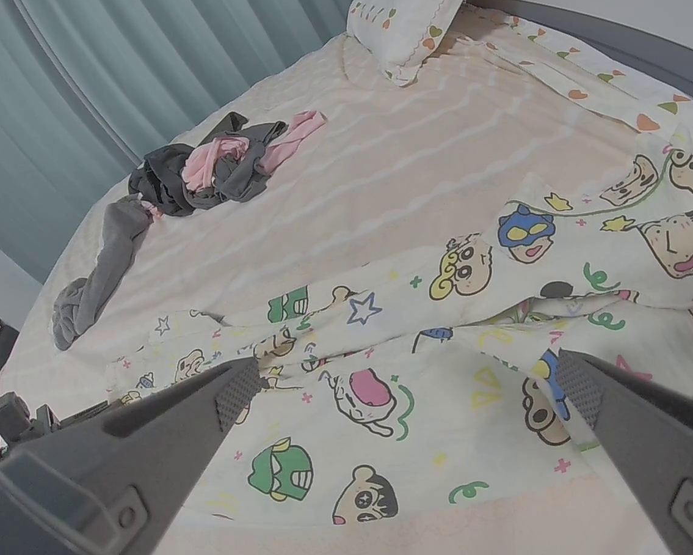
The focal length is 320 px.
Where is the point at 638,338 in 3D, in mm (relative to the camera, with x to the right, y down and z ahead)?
(141, 39, 118)

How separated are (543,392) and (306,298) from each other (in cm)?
19.9

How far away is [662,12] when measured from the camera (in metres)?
0.155

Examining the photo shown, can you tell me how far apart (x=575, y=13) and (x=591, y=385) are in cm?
55.1

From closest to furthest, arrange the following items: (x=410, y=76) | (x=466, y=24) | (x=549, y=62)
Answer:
(x=549, y=62), (x=410, y=76), (x=466, y=24)

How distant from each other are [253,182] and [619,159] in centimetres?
47.7

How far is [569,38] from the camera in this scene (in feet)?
1.021

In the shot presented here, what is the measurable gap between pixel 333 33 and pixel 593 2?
132.4cm

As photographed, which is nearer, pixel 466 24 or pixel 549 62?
pixel 549 62

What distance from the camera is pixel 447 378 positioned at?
17.6cm

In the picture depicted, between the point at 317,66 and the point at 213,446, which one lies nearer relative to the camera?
the point at 213,446

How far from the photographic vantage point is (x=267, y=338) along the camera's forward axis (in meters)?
0.275

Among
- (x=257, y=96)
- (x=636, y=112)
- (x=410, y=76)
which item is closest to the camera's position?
(x=636, y=112)

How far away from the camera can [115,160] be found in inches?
57.98

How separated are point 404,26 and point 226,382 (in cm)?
60.2

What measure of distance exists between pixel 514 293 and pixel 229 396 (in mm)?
144

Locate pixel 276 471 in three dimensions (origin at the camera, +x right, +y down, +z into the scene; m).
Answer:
(-0.049, 0.130, 0.204)

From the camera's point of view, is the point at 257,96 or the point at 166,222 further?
the point at 257,96

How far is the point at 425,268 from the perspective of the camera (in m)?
0.213

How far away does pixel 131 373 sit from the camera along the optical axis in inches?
12.17

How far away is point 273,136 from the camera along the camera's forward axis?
59.5cm

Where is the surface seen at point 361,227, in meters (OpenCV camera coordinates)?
(0.014, -0.050, 0.315)

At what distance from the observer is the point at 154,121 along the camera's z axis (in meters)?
1.389
